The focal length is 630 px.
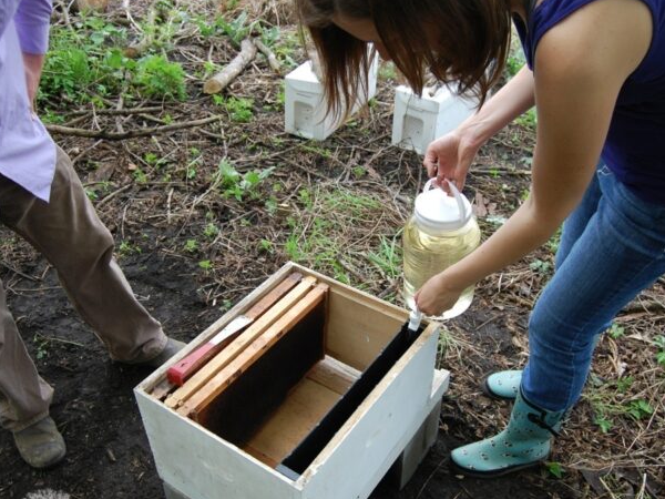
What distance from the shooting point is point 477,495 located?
2.33 m

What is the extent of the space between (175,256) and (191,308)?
40 centimetres

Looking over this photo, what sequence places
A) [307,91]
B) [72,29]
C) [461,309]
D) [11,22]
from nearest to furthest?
[11,22] < [461,309] < [307,91] < [72,29]

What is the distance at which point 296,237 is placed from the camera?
3499mm

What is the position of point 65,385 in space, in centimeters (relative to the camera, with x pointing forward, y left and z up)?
(271, 115, -59)

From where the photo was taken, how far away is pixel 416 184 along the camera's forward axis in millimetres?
3965

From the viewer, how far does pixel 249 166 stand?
4065 millimetres

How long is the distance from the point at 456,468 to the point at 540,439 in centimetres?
33

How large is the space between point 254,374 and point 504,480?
3.54ft

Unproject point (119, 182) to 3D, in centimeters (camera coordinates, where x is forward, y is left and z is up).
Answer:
(390, 131, 41)

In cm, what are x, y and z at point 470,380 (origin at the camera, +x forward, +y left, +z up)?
(278, -61, -58)

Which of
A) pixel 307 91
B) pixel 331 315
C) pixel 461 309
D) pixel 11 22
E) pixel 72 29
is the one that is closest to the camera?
pixel 11 22

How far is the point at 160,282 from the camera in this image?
3250mm

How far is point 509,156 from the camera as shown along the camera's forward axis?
429 centimetres

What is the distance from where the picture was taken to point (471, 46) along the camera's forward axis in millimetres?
1234

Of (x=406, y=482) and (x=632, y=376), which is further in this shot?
(x=632, y=376)

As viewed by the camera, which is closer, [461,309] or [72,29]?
[461,309]

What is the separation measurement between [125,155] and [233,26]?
1.98 m

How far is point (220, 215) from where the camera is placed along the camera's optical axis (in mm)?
3680

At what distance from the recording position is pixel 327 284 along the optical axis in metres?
2.20

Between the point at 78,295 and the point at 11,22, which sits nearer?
the point at 11,22

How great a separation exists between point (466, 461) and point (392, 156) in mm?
2304

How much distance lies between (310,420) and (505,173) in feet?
8.15
